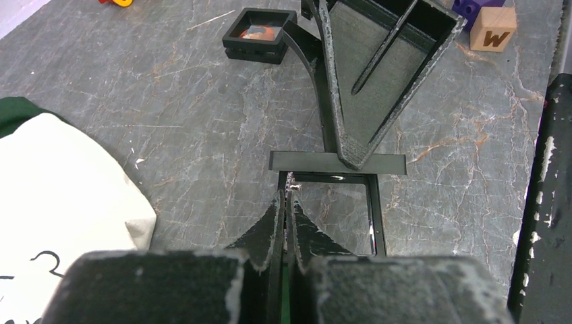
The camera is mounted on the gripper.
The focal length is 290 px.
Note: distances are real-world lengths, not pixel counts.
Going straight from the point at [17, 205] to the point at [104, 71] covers 8 in.
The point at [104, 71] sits 15 in from the camera.
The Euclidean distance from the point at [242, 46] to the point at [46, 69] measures 11 in.
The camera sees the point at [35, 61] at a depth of 16 in.
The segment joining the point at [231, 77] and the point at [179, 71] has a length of 3 in.
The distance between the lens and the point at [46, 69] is 15 in.
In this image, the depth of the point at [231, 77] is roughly 13 in.
